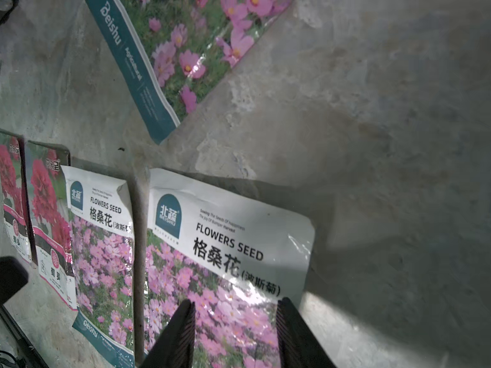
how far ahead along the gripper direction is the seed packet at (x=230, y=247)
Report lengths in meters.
0.03
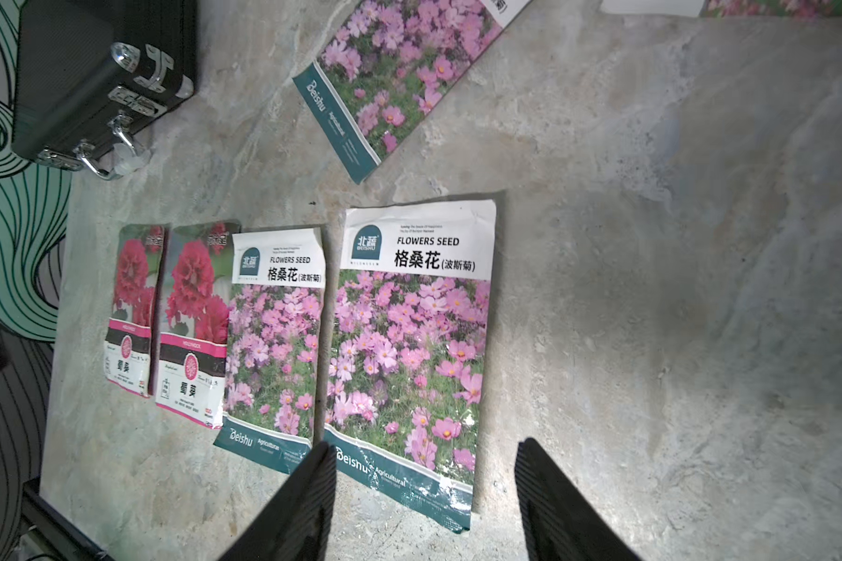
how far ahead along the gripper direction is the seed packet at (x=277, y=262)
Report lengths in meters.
0.17
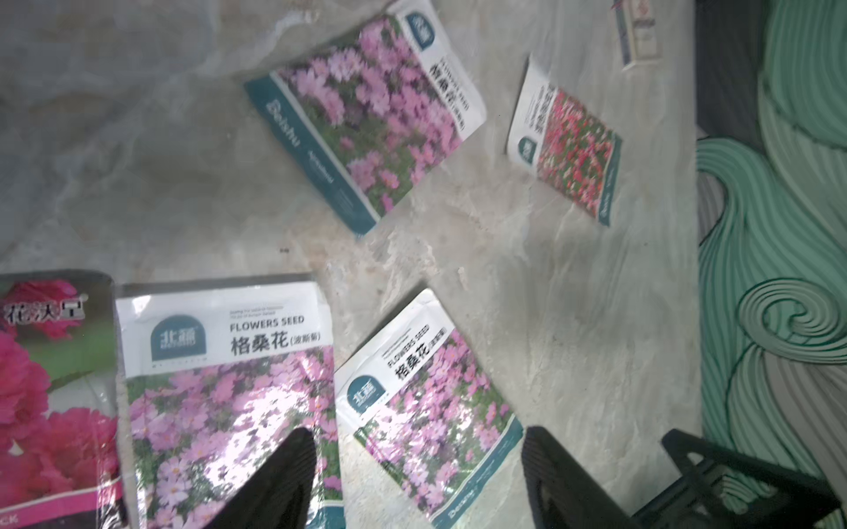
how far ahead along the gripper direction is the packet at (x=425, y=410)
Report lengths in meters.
0.11
